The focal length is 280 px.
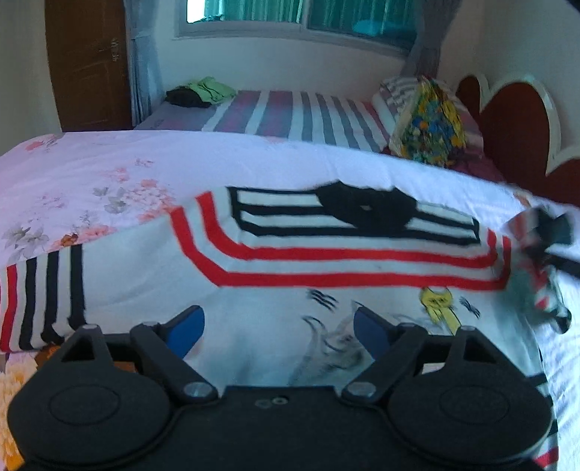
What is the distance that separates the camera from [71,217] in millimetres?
300

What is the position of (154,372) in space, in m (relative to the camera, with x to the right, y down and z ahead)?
(-0.039, 0.039, 0.066)

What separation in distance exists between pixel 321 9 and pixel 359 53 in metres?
0.398

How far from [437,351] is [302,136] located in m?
1.170

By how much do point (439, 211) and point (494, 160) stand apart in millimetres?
1254

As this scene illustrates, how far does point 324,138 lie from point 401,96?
57.1 centimetres

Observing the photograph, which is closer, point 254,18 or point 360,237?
point 360,237

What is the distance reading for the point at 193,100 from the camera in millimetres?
1304

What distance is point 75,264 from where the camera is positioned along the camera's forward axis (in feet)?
0.795

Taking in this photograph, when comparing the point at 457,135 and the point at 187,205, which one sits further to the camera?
the point at 457,135

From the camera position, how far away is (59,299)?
8.13 inches

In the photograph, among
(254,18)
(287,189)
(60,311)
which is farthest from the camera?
(254,18)

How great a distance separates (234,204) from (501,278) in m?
0.380

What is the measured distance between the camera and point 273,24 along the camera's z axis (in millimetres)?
1381

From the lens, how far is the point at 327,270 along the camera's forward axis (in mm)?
284

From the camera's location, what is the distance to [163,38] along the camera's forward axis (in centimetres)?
134.1

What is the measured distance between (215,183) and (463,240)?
1.227 ft

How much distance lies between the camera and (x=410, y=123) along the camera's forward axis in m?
1.186

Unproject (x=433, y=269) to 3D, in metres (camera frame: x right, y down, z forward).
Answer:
(0.175, 0.040, 0.304)

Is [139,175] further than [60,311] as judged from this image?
Yes

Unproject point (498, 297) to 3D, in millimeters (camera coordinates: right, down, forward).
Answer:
(273, 78, 281)

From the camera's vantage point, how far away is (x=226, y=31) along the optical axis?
1.392 m

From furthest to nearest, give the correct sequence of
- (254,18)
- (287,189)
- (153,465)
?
(254,18)
(287,189)
(153,465)
